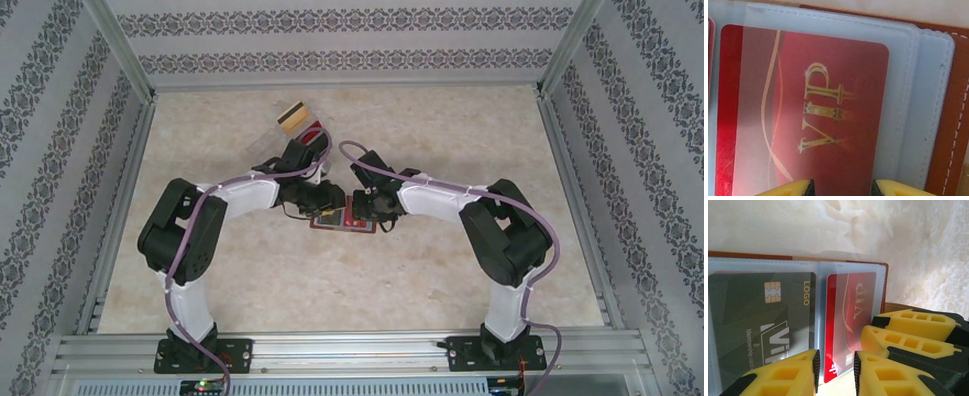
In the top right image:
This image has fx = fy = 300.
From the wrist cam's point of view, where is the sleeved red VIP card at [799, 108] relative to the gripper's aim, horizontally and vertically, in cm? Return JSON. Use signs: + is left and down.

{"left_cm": 1.4, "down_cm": -2.4}

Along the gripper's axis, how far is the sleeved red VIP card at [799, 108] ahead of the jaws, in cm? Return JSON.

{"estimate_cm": 1.2}

